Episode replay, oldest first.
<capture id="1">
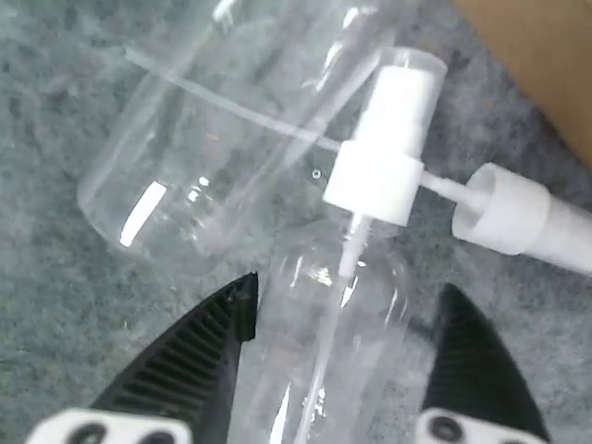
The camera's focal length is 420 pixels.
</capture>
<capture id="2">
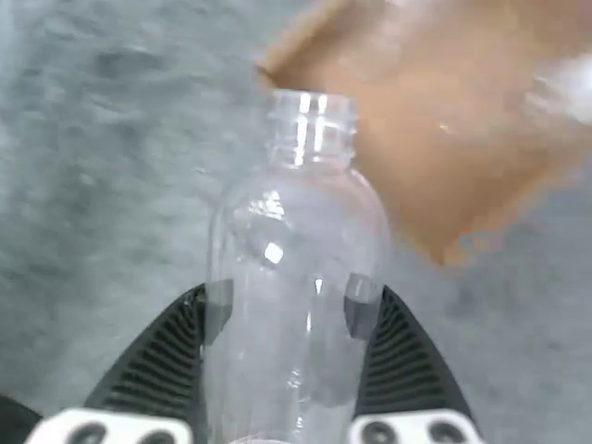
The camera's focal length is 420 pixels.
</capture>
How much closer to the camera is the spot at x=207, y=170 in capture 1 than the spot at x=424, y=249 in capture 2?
13.3 cm
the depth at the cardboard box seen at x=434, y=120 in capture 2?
27.0 cm
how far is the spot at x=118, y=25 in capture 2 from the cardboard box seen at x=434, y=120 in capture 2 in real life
19.9 cm
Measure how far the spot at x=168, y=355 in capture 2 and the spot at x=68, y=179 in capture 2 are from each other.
20.0 cm
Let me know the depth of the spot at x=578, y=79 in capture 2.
25.8 cm
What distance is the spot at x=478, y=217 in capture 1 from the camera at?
12.1 cm
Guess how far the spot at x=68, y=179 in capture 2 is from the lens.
25.2 cm
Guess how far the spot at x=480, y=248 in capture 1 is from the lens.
14.2 cm
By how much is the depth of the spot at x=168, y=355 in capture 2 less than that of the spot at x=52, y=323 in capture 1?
5.3 cm
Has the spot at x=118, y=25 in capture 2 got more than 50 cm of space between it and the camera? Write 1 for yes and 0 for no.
0
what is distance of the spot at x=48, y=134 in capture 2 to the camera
24.8 cm
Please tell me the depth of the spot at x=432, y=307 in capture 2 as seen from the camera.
26.8 cm
